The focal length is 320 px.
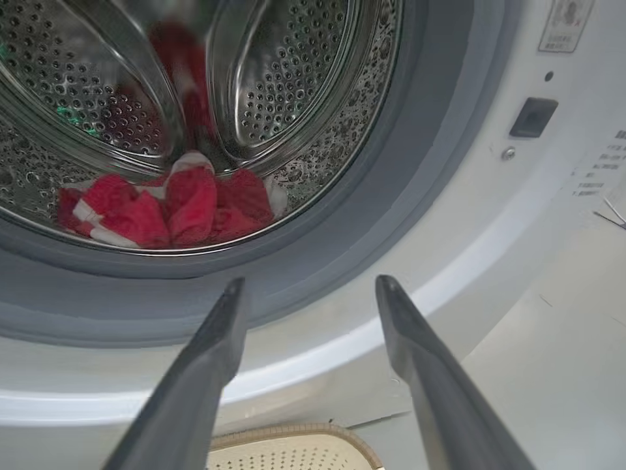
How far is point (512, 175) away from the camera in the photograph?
0.678 ft

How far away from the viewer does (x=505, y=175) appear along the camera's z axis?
0.21 m

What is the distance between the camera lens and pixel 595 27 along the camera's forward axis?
154 millimetres

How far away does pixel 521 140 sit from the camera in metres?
0.19

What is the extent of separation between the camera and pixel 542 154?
198 mm

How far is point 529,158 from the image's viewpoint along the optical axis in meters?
0.20

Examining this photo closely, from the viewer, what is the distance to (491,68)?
0.16 m
